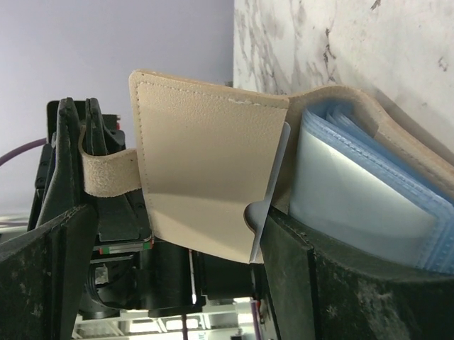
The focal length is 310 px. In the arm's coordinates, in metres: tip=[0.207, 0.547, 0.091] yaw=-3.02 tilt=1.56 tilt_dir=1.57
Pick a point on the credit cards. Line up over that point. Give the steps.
Credit cards: pixel (359, 192)
Going straight down, the gripper lands at: (174, 210)
Error right in the image ≈ -0.046 m (measured in the arm's xy plane; from this camera angle, the point appears right of the landing spot)
Error up in the image ≈ 0.037 m
Image right, in the arm's axes = (cos(yaw), sin(yaw)) = (cos(-3.02), sin(-3.02)) = (-0.993, -0.121)
Image up, in the arm's axes = (-sin(yaw), cos(yaw)) = (0.121, -0.993)
Move = error right × image right + error up × image up = -0.046 × (-0.993, -0.121) + 0.037 × (0.121, -0.993) = (0.050, -0.031) m
Goal = tip + move = (0.207, 0.547) + (0.050, -0.031) = (0.257, 0.516) m
Distance to move = √(0.050² + (-0.031)²) = 0.059 m
Already lined up (within 0.02 m)? 0.059 ≥ 0.02, so no
